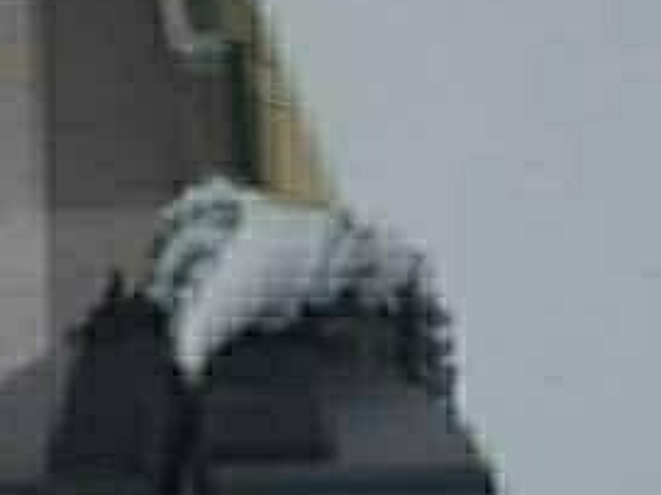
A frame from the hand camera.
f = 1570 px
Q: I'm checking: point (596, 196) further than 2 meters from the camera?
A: no
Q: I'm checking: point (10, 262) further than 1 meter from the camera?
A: yes
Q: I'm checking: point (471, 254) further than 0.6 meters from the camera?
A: yes
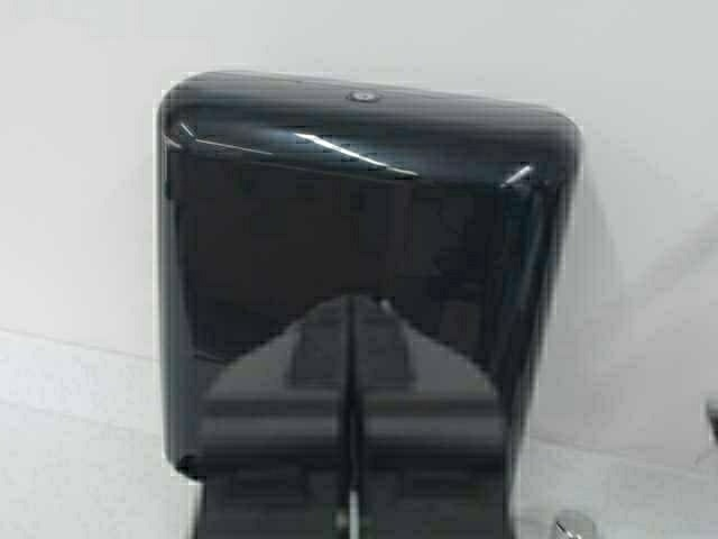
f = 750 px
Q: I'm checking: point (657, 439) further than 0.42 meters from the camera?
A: yes
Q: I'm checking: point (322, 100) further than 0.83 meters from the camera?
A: no
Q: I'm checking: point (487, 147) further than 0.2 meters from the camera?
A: yes
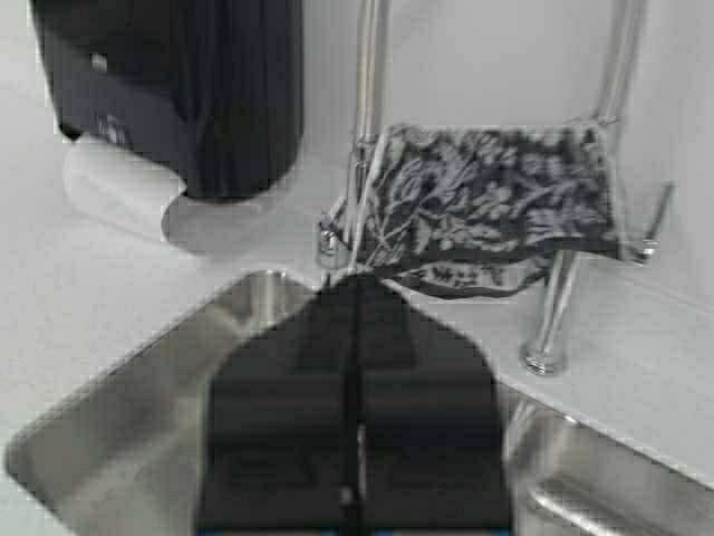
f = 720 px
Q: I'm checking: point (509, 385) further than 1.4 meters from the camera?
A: no
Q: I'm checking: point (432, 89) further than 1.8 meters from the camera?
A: no
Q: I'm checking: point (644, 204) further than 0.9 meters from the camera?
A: no
